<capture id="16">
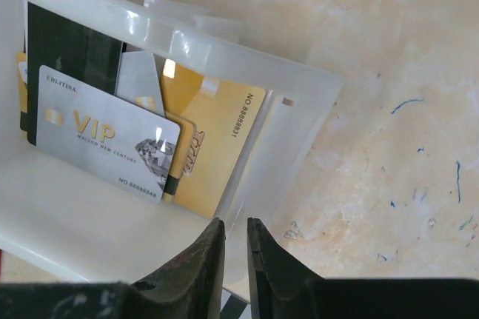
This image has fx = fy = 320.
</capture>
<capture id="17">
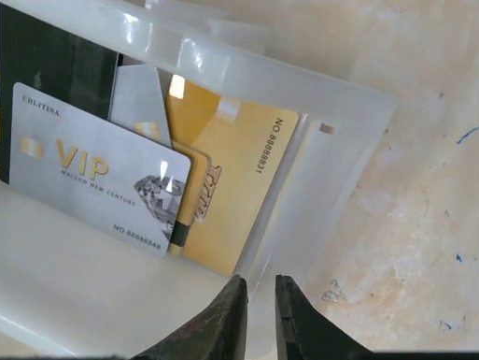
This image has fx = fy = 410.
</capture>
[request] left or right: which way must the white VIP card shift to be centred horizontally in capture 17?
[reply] right
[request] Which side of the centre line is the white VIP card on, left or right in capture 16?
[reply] left
